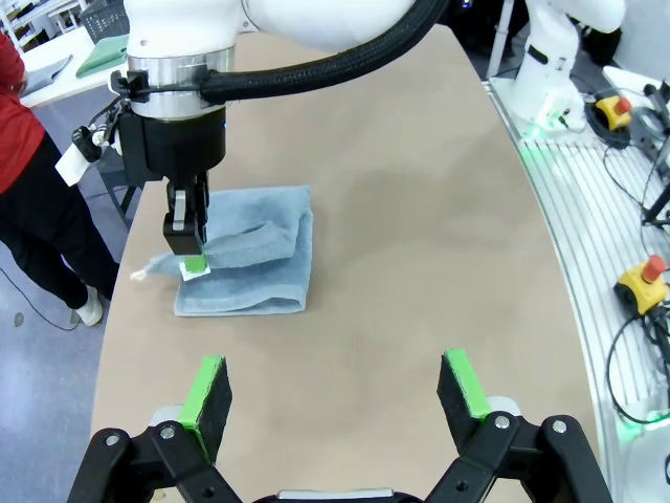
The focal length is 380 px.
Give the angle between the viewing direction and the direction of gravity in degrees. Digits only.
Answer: 32
